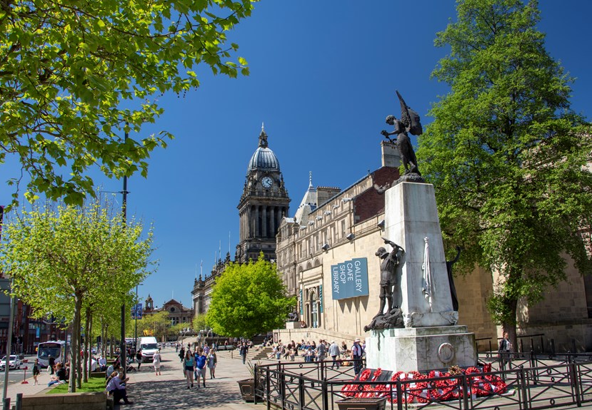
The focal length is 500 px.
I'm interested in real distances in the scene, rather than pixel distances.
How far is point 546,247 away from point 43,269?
2290 cm

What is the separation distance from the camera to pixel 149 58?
9.57m

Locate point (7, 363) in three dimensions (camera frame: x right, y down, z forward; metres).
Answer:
(-6.39, 3.51, 11.01)

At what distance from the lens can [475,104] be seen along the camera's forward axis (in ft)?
80.5

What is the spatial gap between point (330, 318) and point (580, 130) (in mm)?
30704

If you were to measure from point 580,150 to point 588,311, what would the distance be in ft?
46.8

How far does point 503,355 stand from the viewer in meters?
18.6

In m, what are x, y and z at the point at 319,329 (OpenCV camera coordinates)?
(2.08, 10.95, 43.81)

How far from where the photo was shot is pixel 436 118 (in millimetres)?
26806

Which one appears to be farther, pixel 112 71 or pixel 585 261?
pixel 585 261

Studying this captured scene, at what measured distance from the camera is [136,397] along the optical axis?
846 inches

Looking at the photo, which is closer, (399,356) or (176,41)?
(176,41)

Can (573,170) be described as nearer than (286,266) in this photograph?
Yes

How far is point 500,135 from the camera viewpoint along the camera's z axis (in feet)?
82.4

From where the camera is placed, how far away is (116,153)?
8975mm

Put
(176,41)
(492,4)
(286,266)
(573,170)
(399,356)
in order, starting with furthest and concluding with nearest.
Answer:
(286,266) → (492,4) → (573,170) → (399,356) → (176,41)

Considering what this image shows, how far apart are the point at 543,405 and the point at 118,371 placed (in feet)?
50.5

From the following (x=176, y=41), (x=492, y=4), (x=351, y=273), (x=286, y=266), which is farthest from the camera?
(x=286, y=266)

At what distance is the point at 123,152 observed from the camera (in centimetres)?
887

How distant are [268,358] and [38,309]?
23.5 m

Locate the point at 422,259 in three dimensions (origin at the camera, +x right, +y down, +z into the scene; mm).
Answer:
(3363, 1445, 13235)

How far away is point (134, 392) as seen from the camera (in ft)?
77.5

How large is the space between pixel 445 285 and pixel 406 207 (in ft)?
7.64
